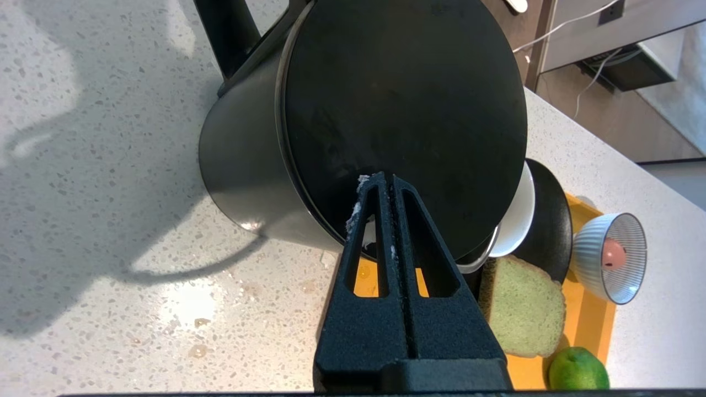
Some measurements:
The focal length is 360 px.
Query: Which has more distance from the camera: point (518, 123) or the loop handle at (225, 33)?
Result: The loop handle at (225, 33).
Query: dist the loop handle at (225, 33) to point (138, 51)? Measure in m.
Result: About 0.08 m.
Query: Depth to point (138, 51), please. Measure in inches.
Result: About 10 in.
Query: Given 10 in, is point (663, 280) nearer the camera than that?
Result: No.
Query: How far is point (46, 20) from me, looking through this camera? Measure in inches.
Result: About 9 in.
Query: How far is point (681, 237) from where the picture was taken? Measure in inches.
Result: About 25 in.
